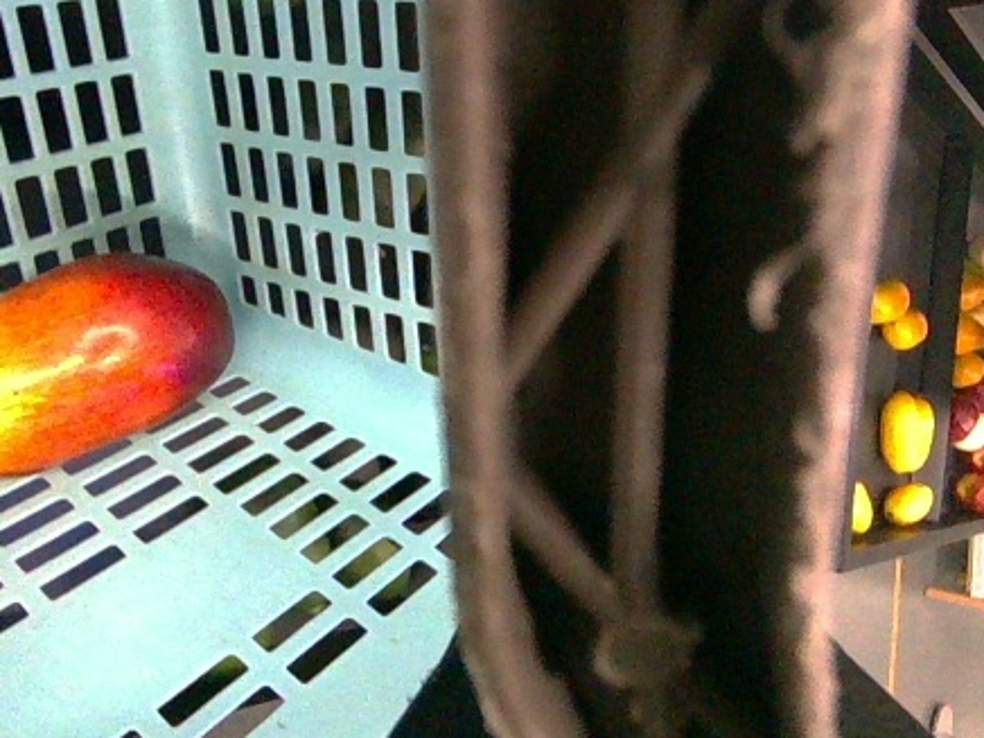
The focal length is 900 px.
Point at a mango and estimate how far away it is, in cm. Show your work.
Location: (48, 366)
Endpoints: (15, 290), (84, 455)
Apparent span = sqrt((84 - 15)^2 + (455 - 290)^2) = 179 px
Real span ≈ 5.6 cm
Distance = focal length * real span / apparent span = 900 * 5.6 / 179 = 28.2 cm
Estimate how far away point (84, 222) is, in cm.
31.3
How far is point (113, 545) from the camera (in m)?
0.270
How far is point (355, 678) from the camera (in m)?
0.227
